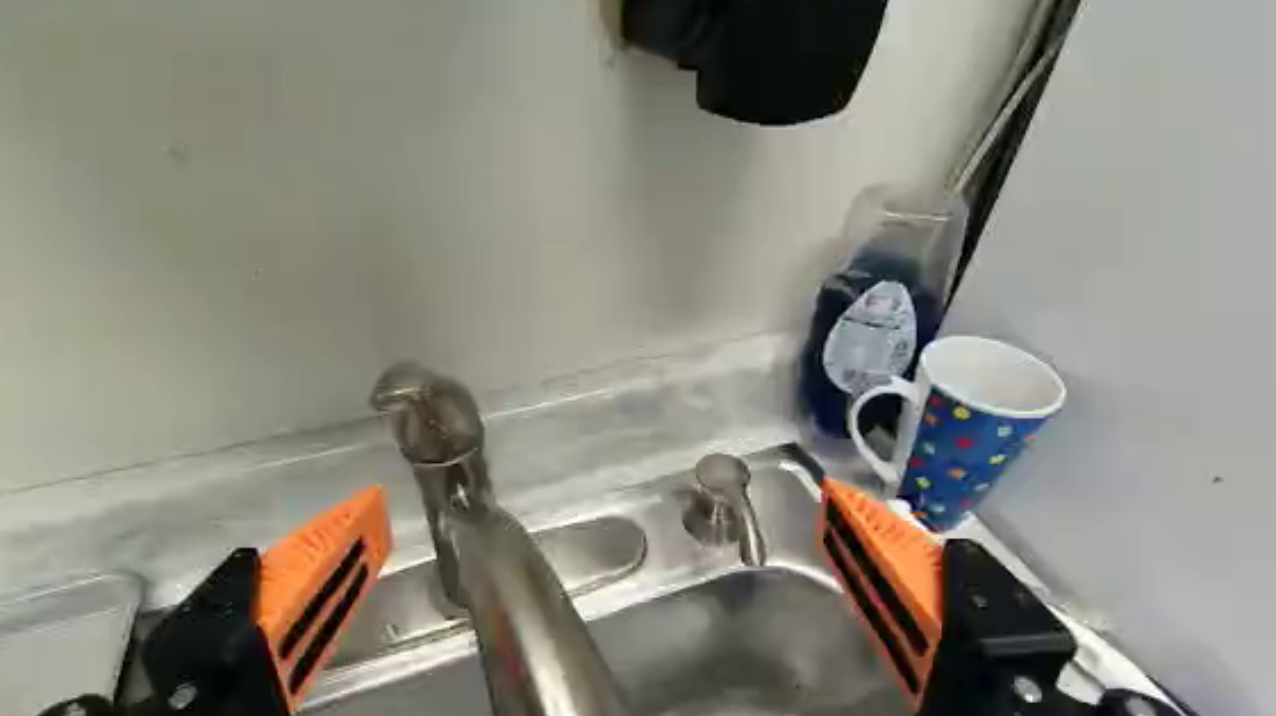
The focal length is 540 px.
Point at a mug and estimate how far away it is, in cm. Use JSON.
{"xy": [979, 398], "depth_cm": 37.5}
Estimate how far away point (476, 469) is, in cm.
32.0
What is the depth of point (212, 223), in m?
0.303
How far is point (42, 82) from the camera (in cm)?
24.2
